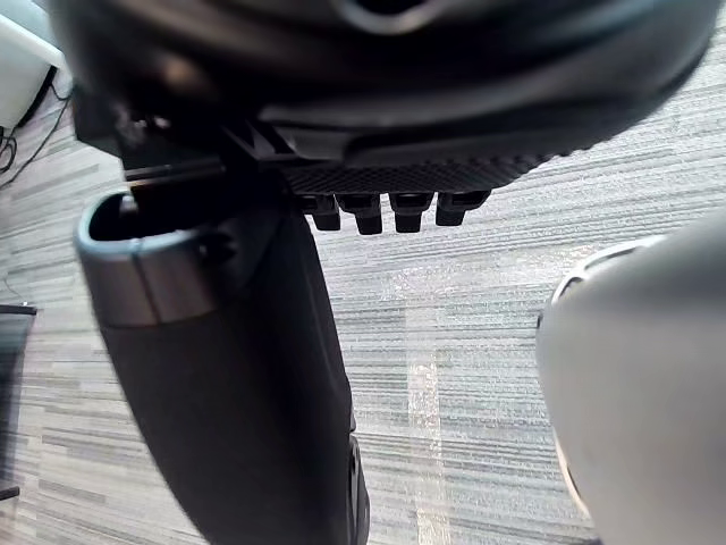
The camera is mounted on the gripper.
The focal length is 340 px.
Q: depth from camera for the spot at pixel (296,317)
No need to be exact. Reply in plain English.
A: 6 centimetres.
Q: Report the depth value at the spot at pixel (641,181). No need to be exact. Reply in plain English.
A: 53 centimetres from the camera.
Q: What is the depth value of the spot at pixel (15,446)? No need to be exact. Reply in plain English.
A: That's 96 centimetres.
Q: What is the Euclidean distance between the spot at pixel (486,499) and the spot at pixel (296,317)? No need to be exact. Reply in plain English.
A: My estimate is 61 centimetres.
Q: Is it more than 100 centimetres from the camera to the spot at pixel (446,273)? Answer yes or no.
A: no
